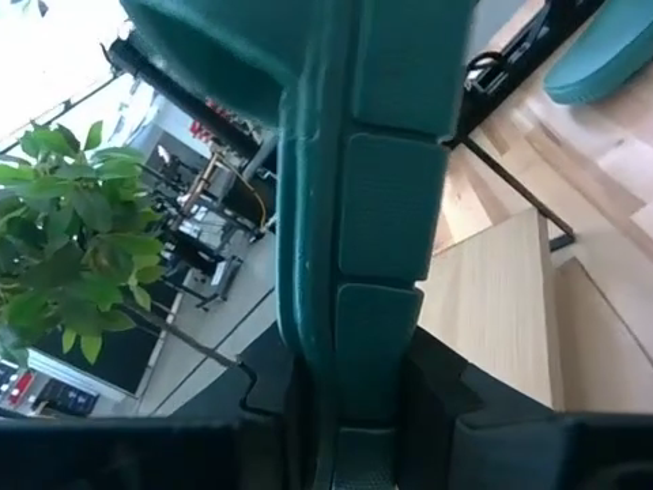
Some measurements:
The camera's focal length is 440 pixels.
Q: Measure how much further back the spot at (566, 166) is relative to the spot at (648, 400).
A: 152 mm.
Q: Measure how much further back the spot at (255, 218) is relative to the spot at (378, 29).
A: 4214 mm.
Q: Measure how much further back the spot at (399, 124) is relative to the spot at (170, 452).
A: 37 mm.
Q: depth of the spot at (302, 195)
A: 73 mm.
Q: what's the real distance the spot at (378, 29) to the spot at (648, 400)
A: 286 mm.
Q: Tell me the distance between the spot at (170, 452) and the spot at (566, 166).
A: 449 mm.
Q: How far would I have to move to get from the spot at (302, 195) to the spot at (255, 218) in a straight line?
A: 4272 mm.
